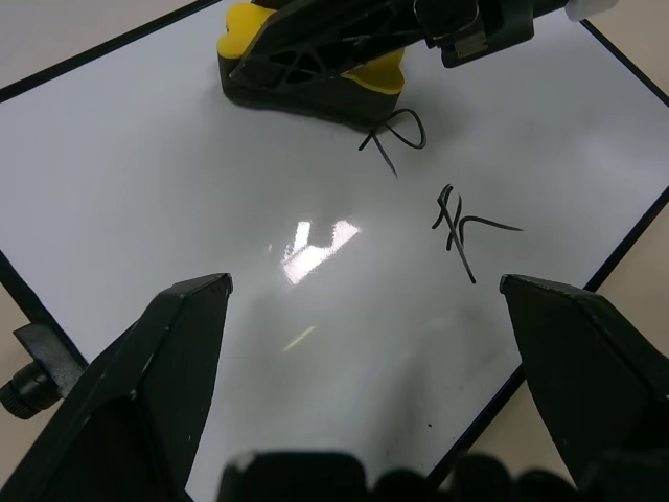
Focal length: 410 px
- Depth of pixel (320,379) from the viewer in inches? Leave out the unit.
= 5.6
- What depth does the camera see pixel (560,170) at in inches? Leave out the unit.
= 7.4
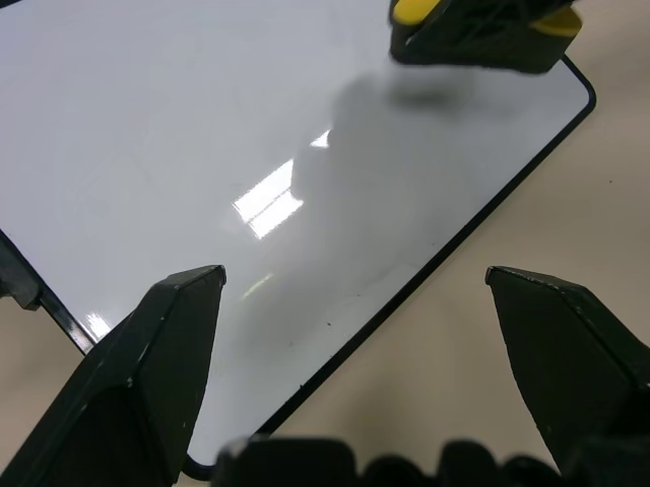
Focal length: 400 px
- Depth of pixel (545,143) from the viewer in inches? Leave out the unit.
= 7.9
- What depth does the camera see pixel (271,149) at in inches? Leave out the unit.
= 6.7
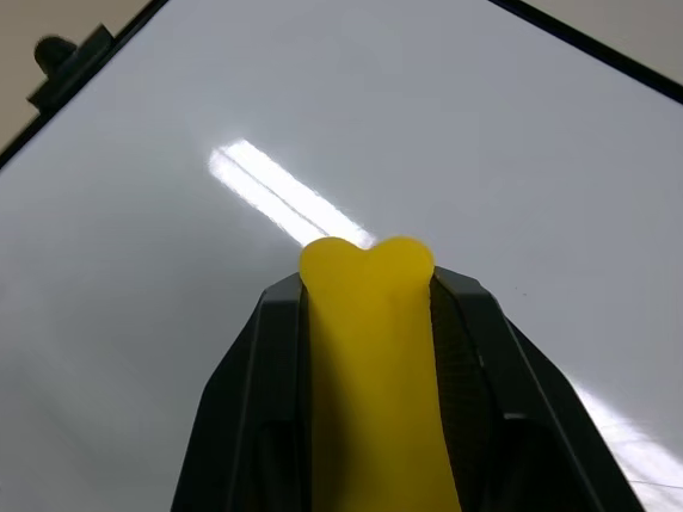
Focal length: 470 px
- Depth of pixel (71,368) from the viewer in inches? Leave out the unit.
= 4.5
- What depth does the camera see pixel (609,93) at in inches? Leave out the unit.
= 4.9
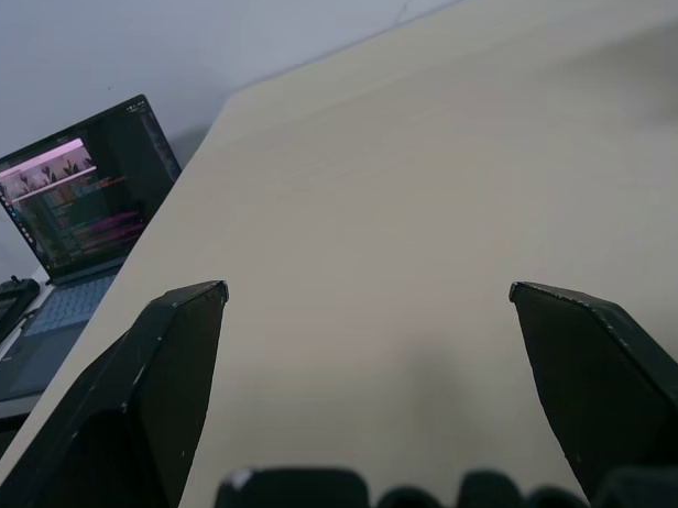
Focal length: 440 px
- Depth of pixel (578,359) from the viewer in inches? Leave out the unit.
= 3.1
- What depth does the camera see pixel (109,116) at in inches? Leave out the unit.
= 26.2
